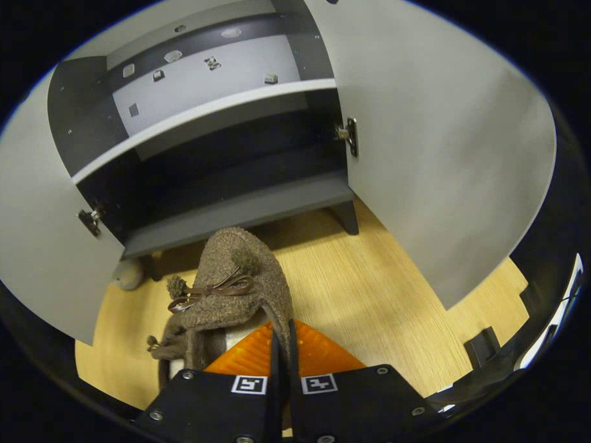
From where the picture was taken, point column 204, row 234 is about 328mm away.
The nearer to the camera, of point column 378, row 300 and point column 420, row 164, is point column 420, row 164.
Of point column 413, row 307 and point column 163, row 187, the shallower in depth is point column 413, row 307.
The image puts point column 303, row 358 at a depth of 88mm.
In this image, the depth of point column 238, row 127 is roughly 495mm.
